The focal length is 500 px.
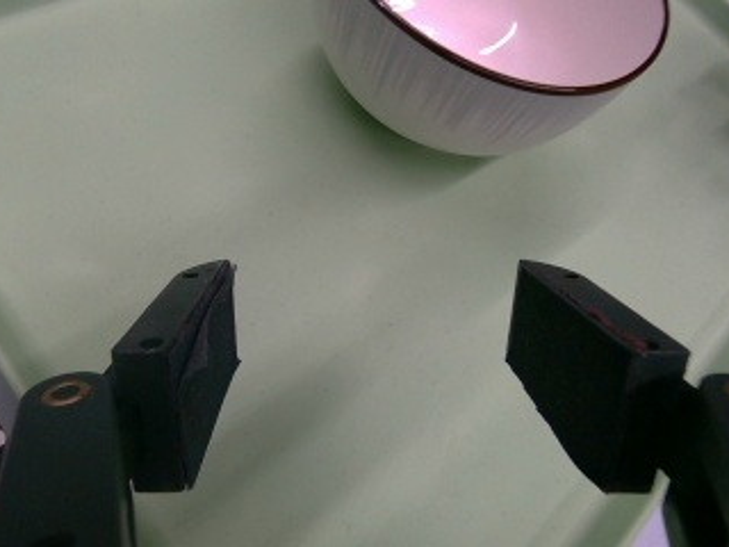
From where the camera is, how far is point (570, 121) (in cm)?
15.1

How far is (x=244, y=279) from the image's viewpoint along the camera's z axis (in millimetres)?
155

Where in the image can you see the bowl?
(490, 69)

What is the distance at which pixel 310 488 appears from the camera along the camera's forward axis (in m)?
0.138

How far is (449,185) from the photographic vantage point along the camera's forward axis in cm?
19.5

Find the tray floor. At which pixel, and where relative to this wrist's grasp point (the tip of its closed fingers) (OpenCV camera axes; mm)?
[187,172], offset (-60, -42, 49)

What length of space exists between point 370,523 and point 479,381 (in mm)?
57

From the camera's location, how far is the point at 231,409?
0.139 m

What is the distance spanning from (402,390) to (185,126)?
117mm

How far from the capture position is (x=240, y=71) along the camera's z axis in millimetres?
186

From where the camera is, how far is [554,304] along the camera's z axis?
90 mm

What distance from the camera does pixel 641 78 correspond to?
260mm

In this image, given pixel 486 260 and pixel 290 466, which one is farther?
pixel 486 260

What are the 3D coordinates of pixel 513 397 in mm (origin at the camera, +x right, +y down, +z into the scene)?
(49, 41, 168)

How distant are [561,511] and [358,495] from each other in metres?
0.065

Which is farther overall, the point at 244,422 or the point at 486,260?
the point at 486,260

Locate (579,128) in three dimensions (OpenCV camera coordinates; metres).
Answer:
(0.097, -0.065, 0.231)

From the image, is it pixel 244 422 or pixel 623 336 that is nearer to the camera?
pixel 623 336

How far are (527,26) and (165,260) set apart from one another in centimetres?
17.2
